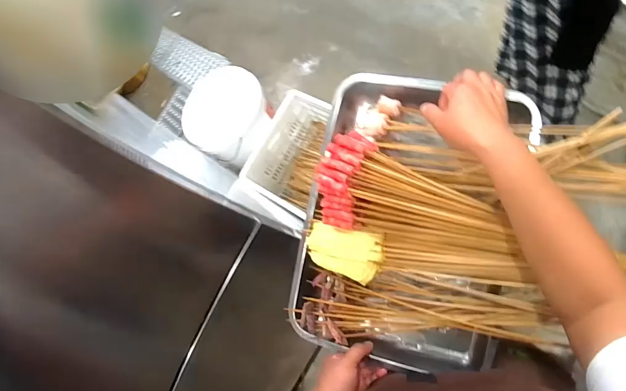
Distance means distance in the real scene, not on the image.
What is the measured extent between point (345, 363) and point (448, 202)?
24.4cm

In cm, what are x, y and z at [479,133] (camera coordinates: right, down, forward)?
(17.2, -6.4, 36.6)

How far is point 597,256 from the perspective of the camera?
26.5cm

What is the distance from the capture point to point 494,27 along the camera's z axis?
1.40 metres

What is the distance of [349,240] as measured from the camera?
475 millimetres

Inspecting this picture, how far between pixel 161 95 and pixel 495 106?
202.5 cm

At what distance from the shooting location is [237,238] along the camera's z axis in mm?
611

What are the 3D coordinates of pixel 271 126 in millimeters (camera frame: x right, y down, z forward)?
(-153, -240, 1361)

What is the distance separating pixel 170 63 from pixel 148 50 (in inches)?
11.82

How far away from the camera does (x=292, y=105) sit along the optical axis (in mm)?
1373

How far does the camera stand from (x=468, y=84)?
405 millimetres

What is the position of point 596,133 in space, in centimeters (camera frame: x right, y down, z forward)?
(31.5, -6.5, 34.1)

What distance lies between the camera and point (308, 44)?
1787 millimetres

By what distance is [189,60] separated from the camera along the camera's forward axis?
204.7cm

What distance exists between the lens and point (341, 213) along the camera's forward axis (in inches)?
18.27
